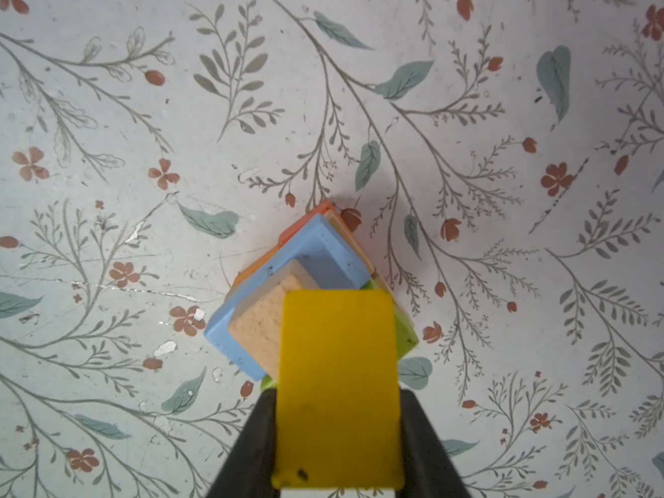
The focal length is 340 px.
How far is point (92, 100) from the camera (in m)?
0.144
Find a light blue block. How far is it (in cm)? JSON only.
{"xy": [319, 249], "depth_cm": 12.3}
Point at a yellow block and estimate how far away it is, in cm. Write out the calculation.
Position in the image: (337, 410)
Edge pixels: (278, 389), (398, 390)
Size in pixels = √((398 − 278)² + (390 − 389)²) = 120 px
True size ≈ 2.9 cm
Distance = focal length × true size ÷ size in pixels = 340 × 2.9 ÷ 120 = 8.2 cm
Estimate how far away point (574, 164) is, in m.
0.175
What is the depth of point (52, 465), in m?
0.179
